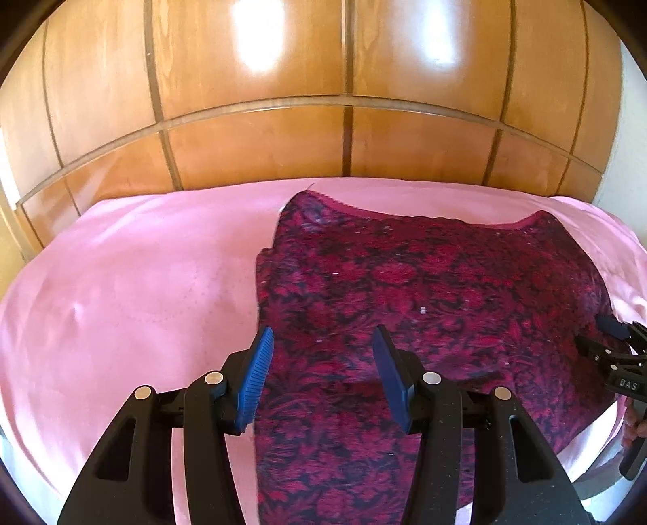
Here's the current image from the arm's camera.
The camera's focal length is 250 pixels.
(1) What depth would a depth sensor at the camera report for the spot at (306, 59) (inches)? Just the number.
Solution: 12.3
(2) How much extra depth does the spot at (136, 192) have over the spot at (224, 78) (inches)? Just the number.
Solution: 4.7
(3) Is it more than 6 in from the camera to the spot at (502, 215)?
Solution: Yes.
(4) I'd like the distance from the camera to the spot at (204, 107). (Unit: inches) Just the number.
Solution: 13.5
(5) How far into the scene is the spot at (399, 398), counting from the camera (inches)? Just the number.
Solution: 2.8
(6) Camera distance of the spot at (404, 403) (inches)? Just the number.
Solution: 2.7
